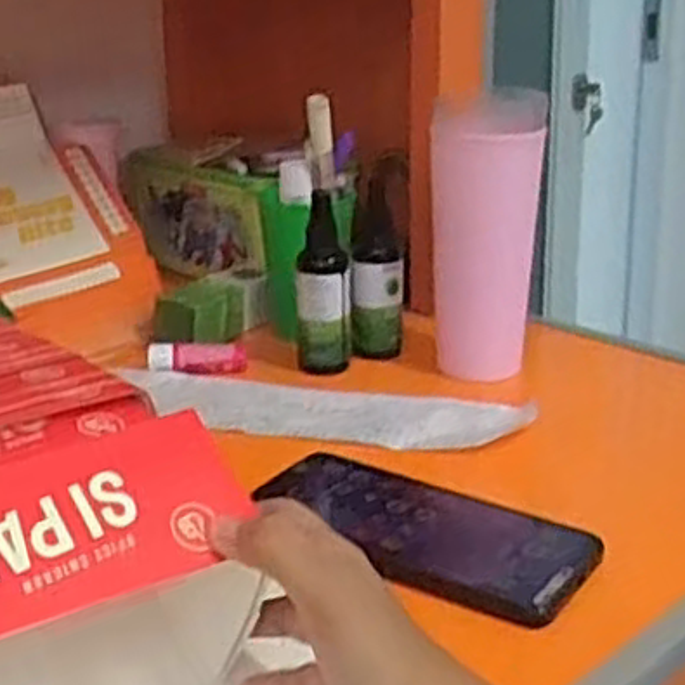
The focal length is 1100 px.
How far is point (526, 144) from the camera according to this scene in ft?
2.353

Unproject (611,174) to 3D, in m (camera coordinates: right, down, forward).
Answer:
(0.471, -0.295, 1.918)

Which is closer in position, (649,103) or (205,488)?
(205,488)

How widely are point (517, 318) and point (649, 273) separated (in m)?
1.378

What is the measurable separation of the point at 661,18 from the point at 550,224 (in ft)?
1.336

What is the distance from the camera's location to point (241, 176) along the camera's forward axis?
89.2cm

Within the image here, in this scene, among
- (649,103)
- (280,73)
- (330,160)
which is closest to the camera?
(330,160)

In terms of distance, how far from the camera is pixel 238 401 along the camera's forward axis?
2.322 ft

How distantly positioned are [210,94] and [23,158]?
0.287 meters

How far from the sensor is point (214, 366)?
75.8cm

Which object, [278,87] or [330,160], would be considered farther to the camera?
[278,87]

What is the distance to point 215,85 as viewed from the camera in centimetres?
107.4

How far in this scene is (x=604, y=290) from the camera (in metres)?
2.033

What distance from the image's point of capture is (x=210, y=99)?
108.7 cm

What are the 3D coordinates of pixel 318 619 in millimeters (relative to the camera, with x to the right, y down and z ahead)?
(-8, 86, 344)

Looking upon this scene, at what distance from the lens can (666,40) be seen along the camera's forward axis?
1844mm

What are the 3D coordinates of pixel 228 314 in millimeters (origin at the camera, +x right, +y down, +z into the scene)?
(-84, -20, 804)

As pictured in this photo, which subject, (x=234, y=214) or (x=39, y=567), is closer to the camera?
(x=39, y=567)

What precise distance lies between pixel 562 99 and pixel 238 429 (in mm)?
1197

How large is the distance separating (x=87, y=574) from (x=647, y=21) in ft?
5.695

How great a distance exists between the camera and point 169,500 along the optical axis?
36.3 centimetres

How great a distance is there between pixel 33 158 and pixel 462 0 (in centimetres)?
34.9

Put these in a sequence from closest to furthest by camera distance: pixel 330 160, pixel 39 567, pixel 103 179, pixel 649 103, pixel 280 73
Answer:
pixel 39 567
pixel 330 160
pixel 103 179
pixel 280 73
pixel 649 103
